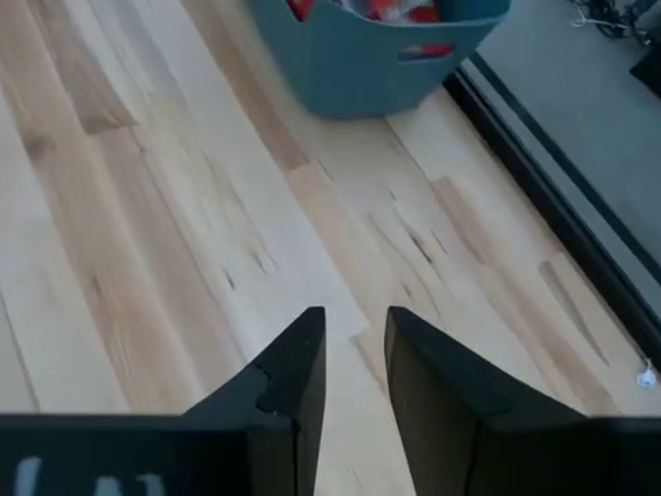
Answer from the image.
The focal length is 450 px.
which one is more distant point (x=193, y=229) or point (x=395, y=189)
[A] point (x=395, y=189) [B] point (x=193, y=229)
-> A
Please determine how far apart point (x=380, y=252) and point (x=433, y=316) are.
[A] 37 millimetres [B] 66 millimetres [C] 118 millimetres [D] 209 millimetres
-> B
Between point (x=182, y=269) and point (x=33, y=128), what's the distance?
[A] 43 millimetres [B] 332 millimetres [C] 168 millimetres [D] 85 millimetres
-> C
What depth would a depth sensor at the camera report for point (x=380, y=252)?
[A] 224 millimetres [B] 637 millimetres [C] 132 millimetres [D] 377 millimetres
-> D
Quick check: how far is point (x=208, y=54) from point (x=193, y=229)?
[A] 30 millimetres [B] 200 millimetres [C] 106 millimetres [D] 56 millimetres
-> B
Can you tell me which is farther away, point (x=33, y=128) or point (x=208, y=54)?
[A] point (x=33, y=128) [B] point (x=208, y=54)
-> B
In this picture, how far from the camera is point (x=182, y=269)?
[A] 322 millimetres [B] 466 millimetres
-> A
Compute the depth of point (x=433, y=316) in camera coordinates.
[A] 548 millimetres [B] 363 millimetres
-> B
